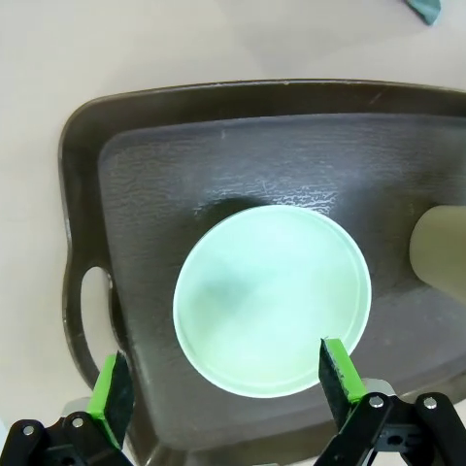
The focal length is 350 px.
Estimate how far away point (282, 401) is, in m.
0.265
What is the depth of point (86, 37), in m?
0.199
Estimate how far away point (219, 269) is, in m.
0.227
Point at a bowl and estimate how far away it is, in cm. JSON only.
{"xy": [273, 298], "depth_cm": 23.8}
